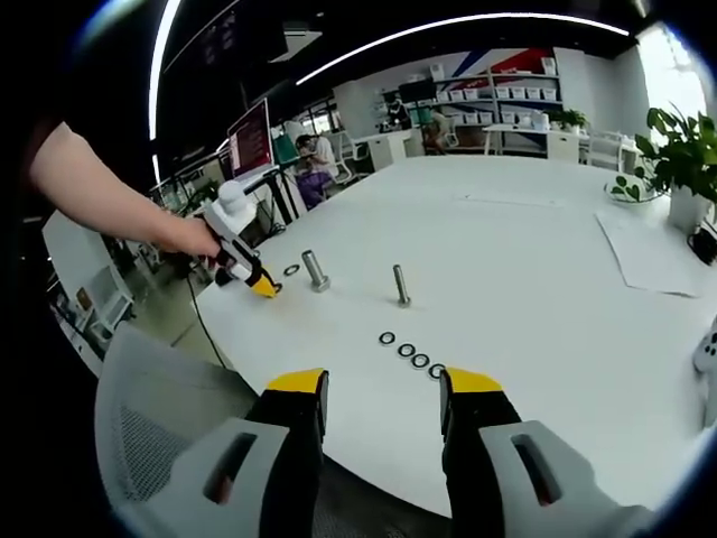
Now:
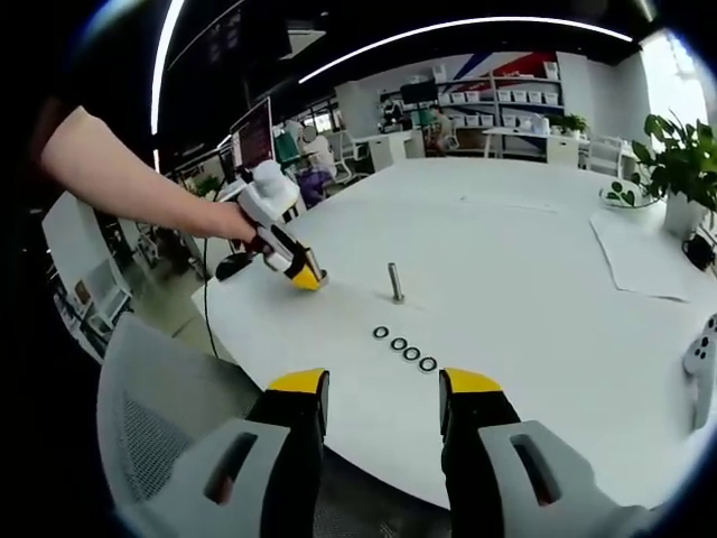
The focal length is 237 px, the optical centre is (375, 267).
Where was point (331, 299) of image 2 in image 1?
[333, 304]
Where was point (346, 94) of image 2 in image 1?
[344, 95]
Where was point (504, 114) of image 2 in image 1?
[503, 111]
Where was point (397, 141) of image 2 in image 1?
[396, 141]
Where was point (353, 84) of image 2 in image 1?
[351, 84]
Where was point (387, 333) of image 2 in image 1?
[393, 339]
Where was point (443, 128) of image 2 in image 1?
[441, 126]
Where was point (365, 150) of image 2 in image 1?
[365, 150]
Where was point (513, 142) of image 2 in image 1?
[513, 139]
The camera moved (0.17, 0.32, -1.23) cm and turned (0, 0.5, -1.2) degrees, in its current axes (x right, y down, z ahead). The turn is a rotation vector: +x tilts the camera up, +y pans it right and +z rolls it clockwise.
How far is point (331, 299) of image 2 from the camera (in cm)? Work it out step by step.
Match in image 1: (333, 304)
Lens distortion: small
Corrected for the turn = (333, 304) rotated by (0, -0.5, 1.2) degrees = (330, 303)
Shift in y = 303 - 299 = 4 px, too small to triangulate
Depth ≈ 35.8 cm
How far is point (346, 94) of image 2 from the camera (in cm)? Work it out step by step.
Match in image 1: (344, 95)
Lens distortion: too large to triangulate
Depth ≈ 462.4 cm
